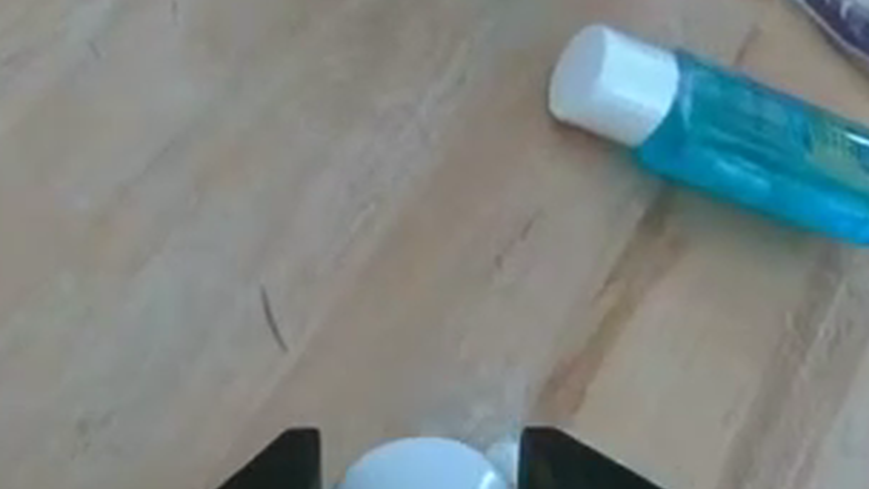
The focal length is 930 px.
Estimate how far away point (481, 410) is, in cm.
19.3
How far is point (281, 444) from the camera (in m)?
0.10
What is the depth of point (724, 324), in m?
0.22
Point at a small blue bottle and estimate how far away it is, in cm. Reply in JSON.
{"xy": [738, 141], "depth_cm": 21.5}
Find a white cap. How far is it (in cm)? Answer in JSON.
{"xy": [618, 72], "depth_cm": 20.6}
